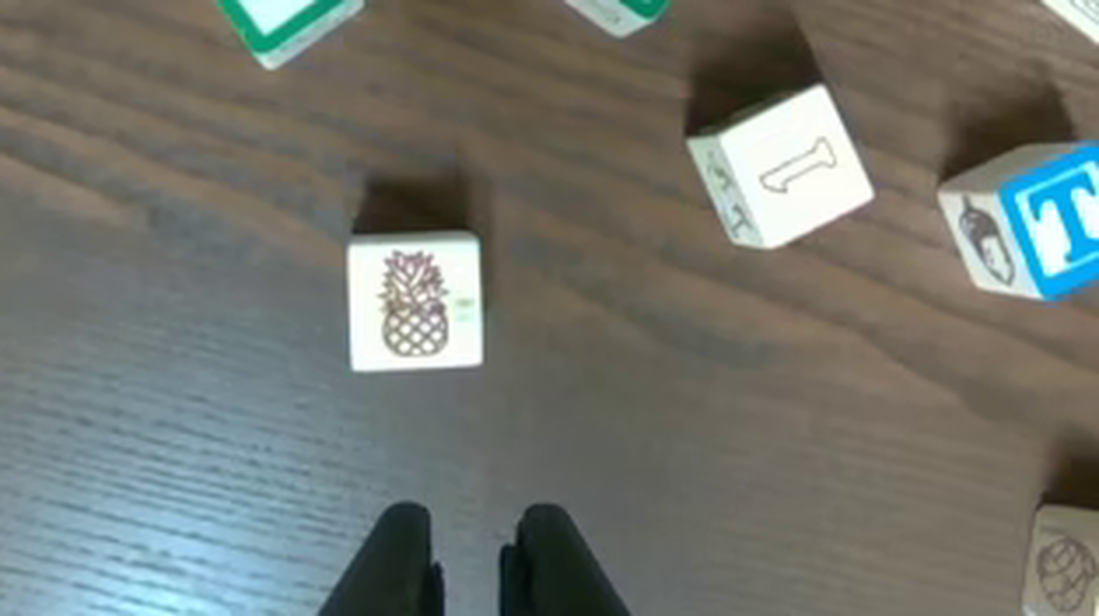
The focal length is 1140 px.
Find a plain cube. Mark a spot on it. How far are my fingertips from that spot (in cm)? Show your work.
Where the fingertips would meet: pixel (450, 573), depth ≈ 9.5 cm
Plain cube: pixel (778, 162), depth ≈ 26.8 cm
Ahead = object depth − fingertip depth = 26.8 − 9.5 = 17.3 cm
Right of the fingertips ≈ 7.6 cm
Down from the fingertips ≈ -3.6 cm
Straight-line distance = √(ahead² + right² + down²) = √(17.3² + 7.6² + (-3.6)²) = 19.2 cm
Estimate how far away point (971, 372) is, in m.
0.30
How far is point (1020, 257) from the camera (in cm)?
27.4
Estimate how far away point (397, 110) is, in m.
0.29
